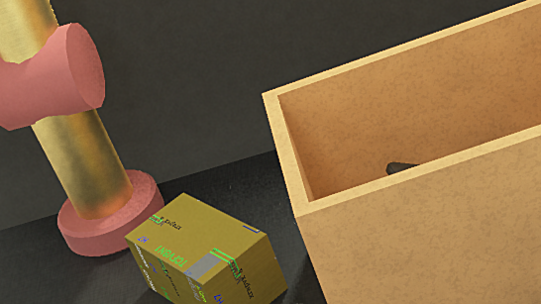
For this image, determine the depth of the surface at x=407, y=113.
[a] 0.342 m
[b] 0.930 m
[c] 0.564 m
b
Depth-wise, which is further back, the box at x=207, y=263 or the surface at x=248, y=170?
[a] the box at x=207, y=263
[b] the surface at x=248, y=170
b
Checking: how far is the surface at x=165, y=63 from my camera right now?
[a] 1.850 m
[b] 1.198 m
b
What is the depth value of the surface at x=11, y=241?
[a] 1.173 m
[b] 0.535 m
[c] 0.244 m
a
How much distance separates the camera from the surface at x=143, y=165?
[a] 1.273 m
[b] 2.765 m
a
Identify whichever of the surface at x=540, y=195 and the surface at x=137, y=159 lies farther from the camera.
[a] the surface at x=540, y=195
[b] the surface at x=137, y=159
b
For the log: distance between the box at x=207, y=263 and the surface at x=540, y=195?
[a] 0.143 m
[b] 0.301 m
b
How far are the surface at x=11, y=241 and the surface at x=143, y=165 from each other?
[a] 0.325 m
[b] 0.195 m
b
